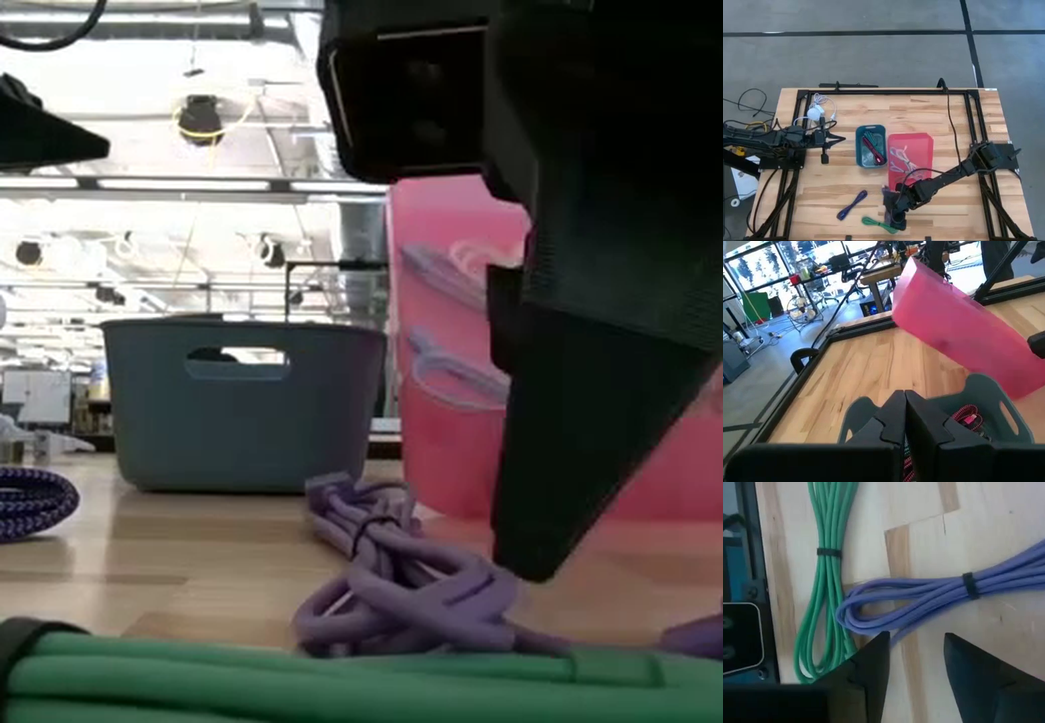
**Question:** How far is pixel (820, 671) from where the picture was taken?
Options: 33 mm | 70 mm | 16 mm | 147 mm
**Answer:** 147 mm

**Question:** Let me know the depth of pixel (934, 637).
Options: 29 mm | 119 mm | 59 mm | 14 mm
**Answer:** 119 mm

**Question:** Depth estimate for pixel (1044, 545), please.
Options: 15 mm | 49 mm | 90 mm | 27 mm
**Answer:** 90 mm

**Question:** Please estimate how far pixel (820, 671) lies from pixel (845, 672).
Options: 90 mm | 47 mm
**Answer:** 90 mm

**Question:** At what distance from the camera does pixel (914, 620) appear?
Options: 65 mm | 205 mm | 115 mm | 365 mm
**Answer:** 115 mm

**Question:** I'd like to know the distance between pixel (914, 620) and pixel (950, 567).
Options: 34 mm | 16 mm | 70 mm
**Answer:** 34 mm

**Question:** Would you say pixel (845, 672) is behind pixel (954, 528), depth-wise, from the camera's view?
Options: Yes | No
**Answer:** No

